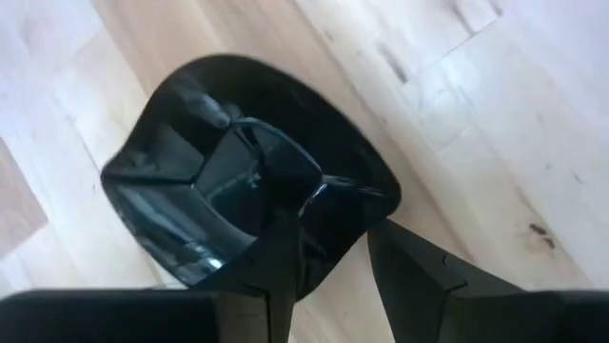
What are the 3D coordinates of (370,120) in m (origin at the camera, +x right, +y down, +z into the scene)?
(0.027, -0.021, 0.125)

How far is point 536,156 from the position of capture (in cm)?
10.7

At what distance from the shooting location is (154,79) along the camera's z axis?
153 mm

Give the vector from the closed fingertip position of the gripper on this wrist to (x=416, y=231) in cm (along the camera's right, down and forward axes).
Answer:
(3.3, 0.4, 1.1)

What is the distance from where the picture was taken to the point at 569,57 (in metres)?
0.104

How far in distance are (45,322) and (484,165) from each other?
12.5 cm

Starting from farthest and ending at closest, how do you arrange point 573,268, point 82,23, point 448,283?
point 82,23
point 573,268
point 448,283

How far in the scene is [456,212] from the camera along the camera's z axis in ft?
0.378

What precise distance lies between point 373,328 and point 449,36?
0.118 meters

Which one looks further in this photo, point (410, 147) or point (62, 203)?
point (62, 203)

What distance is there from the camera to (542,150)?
0.107 meters

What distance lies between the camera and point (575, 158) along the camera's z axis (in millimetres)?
104

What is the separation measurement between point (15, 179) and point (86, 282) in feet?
0.262

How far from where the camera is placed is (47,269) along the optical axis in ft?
0.599

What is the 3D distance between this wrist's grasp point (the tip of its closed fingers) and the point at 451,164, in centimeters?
5.0

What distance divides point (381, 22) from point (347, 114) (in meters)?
0.039

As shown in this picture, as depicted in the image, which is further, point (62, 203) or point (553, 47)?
point (62, 203)

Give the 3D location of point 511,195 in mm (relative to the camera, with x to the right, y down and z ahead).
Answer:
(74, 8, 110)

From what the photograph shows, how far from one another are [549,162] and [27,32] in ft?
0.872

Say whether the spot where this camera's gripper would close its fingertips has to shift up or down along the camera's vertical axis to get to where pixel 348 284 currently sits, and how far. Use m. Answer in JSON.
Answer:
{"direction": "down", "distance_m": 0.028}

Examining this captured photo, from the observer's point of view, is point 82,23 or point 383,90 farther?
point 82,23

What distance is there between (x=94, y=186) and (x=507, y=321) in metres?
0.193

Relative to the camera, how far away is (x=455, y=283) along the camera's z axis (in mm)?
59

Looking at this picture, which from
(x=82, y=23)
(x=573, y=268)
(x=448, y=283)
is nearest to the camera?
(x=448, y=283)

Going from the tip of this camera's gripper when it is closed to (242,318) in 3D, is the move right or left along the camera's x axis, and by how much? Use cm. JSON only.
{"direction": "left", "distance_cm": 2.0}

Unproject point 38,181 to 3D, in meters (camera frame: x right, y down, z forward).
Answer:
(-0.158, 0.005, 0.181)

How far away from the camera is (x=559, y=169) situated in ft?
0.346
